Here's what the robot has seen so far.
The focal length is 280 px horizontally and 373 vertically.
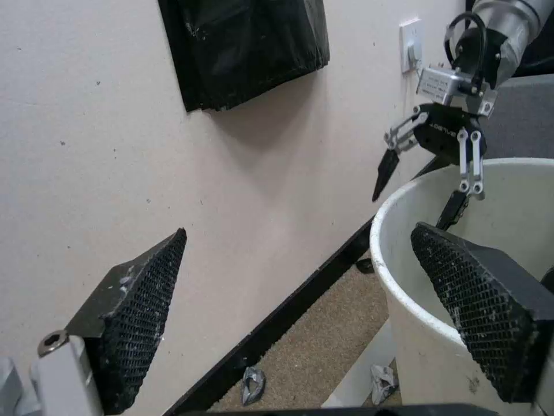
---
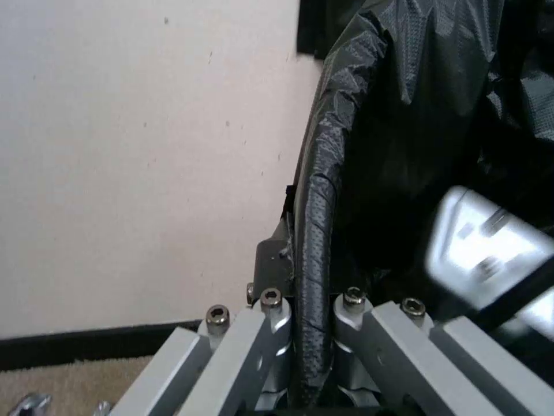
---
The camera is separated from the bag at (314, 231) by 0.104 meters.
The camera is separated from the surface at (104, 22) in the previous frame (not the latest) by 0.359 meters.
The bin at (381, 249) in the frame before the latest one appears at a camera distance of 0.282 meters.
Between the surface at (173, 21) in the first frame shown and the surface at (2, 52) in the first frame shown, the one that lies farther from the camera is the surface at (173, 21) in the first frame shown.
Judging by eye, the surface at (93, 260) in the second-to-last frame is 0.401 meters from the camera.
